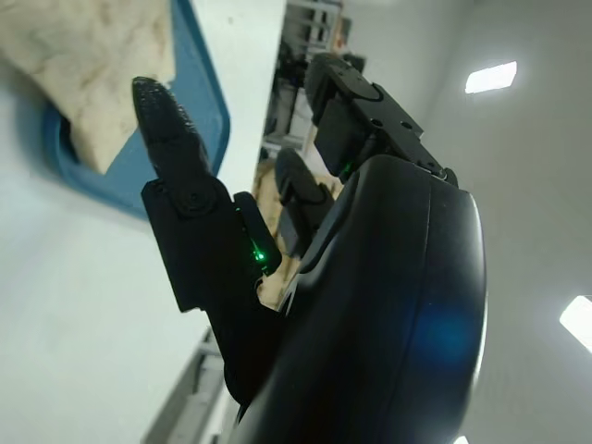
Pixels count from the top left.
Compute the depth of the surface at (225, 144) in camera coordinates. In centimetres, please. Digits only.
38.5
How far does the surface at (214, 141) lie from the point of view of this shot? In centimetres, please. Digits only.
37.3
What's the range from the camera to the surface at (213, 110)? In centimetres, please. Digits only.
34.8
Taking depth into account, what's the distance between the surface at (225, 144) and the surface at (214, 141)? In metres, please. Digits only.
0.017
